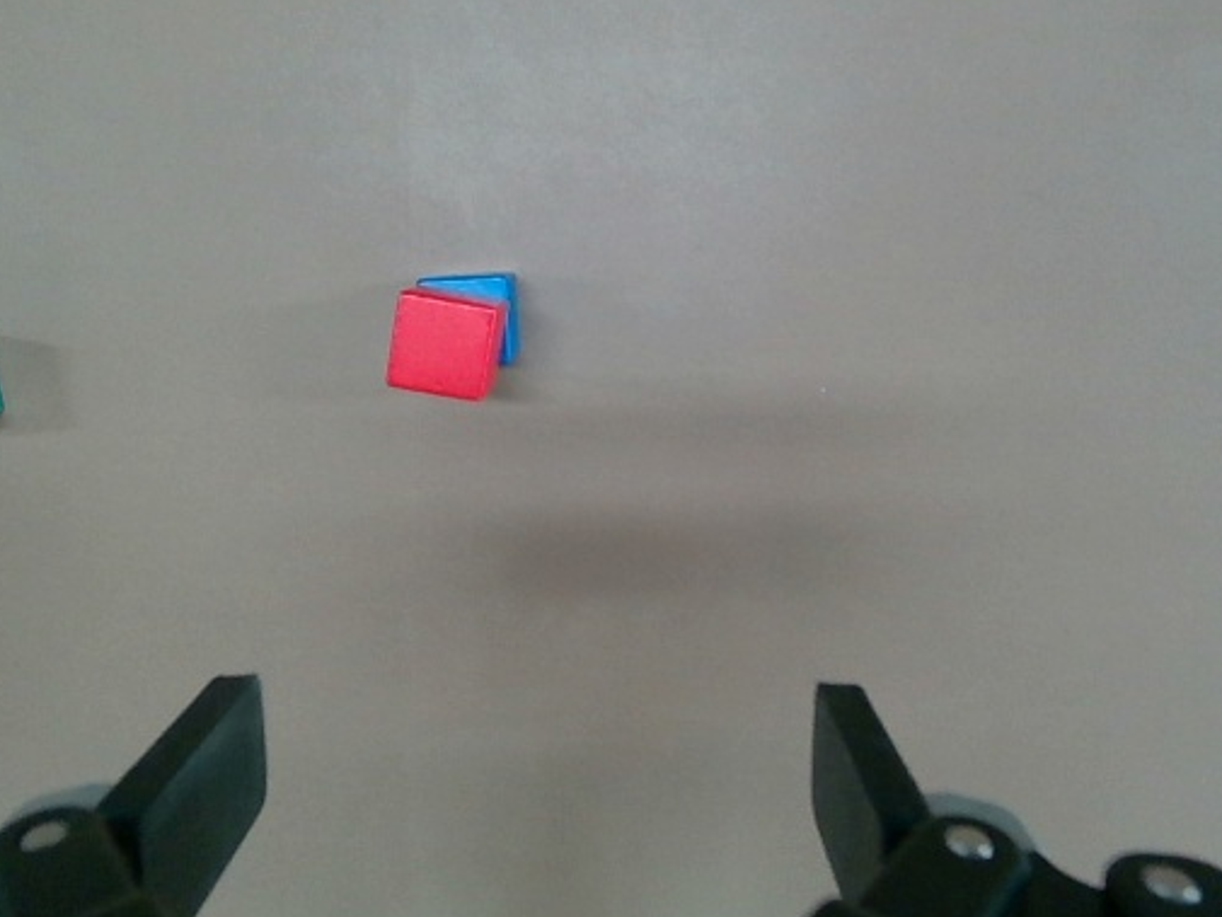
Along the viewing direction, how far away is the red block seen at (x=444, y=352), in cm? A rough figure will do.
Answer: About 46 cm from the camera.
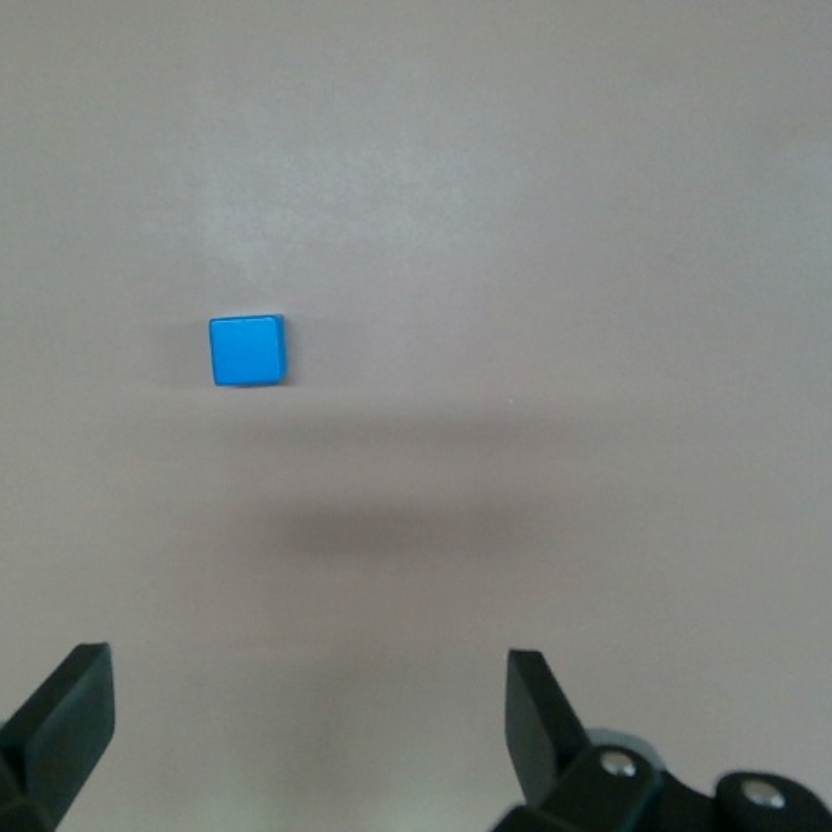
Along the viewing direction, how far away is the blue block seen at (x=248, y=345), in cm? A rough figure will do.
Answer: About 49 cm from the camera.
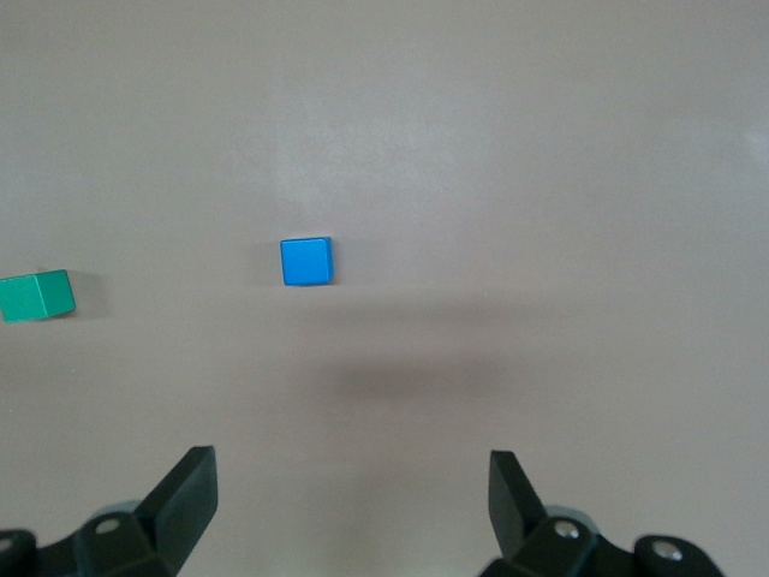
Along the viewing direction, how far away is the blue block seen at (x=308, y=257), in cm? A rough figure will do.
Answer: About 50 cm from the camera.
